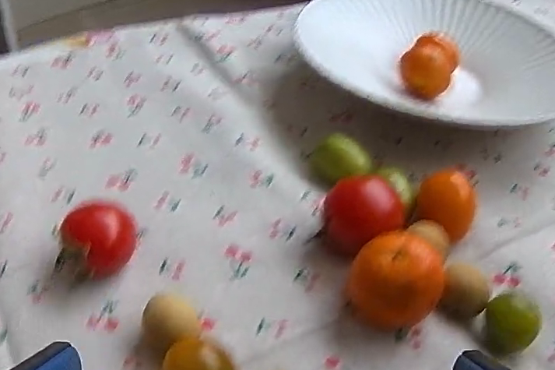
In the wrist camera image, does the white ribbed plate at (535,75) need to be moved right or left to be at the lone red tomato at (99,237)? left
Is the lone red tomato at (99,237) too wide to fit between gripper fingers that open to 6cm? no
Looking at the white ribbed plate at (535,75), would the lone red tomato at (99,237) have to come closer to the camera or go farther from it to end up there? farther
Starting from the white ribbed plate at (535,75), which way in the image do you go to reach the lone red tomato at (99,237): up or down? down
